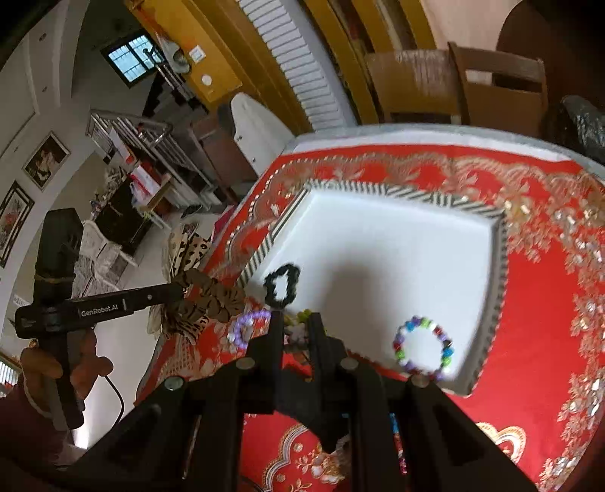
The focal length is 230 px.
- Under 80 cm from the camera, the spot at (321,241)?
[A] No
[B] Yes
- [B] Yes
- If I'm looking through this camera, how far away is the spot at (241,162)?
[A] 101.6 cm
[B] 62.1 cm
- [A] 101.6 cm
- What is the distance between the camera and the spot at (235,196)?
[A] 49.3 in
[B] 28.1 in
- [A] 49.3 in
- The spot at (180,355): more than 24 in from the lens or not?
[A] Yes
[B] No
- [B] No
